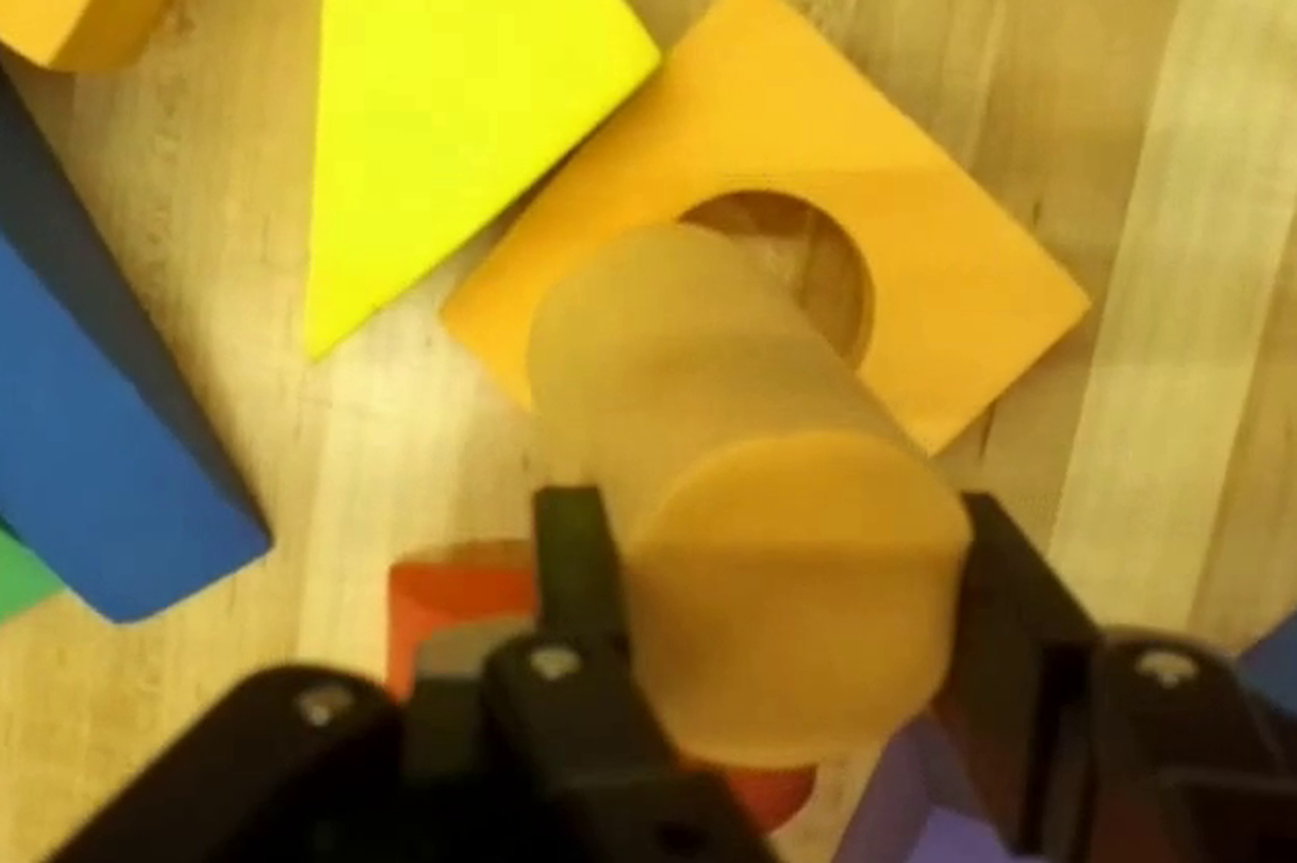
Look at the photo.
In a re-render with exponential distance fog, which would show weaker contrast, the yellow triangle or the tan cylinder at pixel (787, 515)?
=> the yellow triangle
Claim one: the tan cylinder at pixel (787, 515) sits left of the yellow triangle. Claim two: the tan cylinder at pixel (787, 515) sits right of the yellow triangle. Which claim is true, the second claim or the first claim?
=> the second claim
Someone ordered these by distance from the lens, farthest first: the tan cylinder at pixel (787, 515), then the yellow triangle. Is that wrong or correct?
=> wrong
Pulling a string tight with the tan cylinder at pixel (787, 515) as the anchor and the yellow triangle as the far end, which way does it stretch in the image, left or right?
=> left
